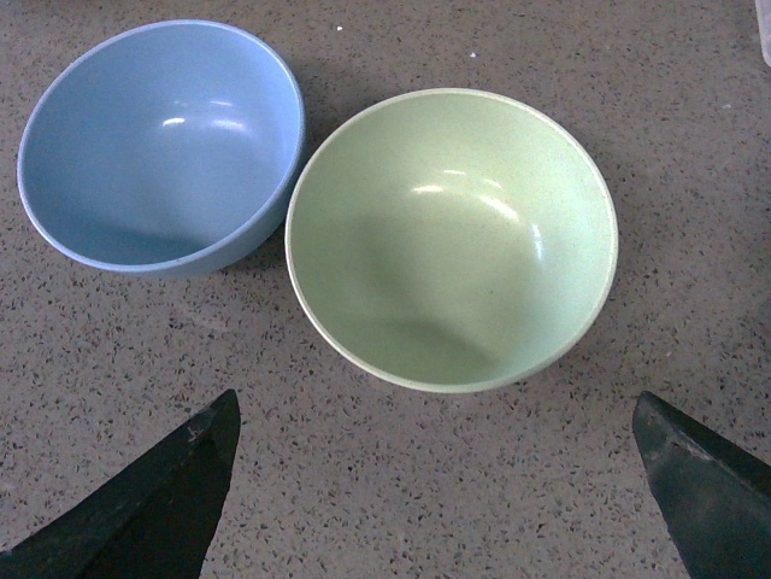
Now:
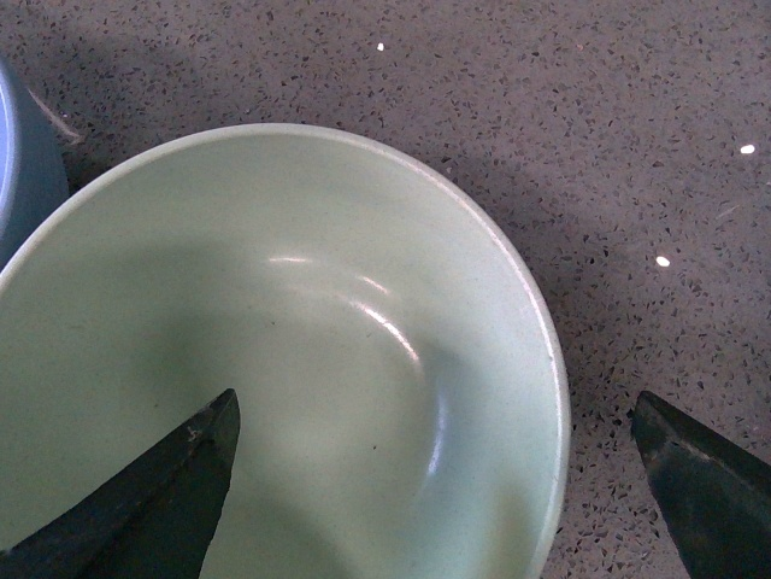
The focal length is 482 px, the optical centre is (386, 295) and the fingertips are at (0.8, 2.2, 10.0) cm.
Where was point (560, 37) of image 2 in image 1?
[594, 42]
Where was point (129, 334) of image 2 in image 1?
[346, 222]
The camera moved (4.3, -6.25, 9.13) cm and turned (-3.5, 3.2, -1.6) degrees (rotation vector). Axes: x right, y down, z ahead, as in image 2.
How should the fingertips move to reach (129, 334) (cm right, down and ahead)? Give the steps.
In image 1: (346, 222)
Lens distortion: small
Corrected for the turn = (346, 222) rotated by (3.5, -3.2, 1.6) degrees = (321, 190)
Disparity in x = 321 - 129 = 192 px
Pixels from centre = 321 - 386 = -65 px
Depth = (focal length * move right - pixels from centre * move ahead) / disparity = (482 * 4.3 - (-65) * 9.13) / 192 = (2072.6 - (-593.45)) / 192 = 2666.05 / 192 = 13.9 cm
Right of the camera = (x - centre x) * depth / focal length = (129 - 386) * 13.9 / 482 = -7.4 cm
Down from the camera = (y - centre y) * depth / focal length = (334 - 295) * 13.9 / 482 = 1.1 cm
From the fingertips = (right, down, depth) - fingertips = (-7.4, 1.1, 13.9) - (0.8, 2.2, 10.0) = (-8.2, -1.1, 3.9) cm
Would closing now pinch that exact spot? no
